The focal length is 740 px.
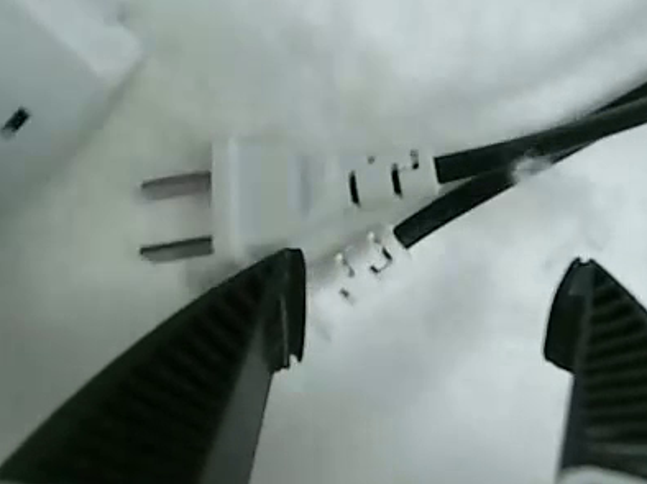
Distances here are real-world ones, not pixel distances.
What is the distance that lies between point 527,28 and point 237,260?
0.072m

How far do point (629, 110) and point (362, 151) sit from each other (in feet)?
0.156

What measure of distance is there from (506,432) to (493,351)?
2.2 centimetres

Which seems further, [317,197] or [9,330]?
[9,330]

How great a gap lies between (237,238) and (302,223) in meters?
0.014

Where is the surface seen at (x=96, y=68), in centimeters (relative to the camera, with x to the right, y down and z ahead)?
(-4.2, -3.2, 13.5)

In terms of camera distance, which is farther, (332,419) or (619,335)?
(332,419)

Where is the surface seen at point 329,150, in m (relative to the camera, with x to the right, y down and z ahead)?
(0.001, -0.017, 0.140)

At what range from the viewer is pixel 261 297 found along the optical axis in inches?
4.80

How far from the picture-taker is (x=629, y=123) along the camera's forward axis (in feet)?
0.418

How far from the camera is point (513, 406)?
16.6 centimetres

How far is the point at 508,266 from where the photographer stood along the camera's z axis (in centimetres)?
15.0

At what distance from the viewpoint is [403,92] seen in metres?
0.133

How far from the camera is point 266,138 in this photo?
141 millimetres

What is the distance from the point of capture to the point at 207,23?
0.131m

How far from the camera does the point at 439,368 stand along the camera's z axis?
0.164m

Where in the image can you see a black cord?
(245, 196)

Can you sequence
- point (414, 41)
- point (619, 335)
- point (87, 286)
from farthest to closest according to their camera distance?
1. point (87, 286)
2. point (414, 41)
3. point (619, 335)
